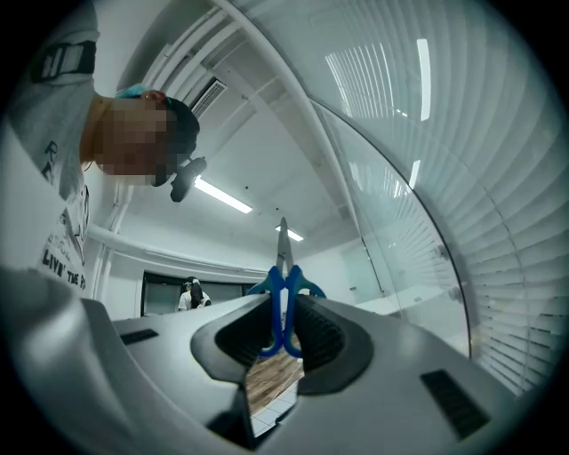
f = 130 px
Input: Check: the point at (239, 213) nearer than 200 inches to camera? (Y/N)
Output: Y
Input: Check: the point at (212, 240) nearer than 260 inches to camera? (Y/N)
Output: Y
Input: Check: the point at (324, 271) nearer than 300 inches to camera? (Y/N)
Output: Y
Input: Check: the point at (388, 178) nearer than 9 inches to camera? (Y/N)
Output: N
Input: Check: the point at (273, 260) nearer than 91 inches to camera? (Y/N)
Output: N
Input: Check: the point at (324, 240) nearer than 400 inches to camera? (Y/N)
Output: Y
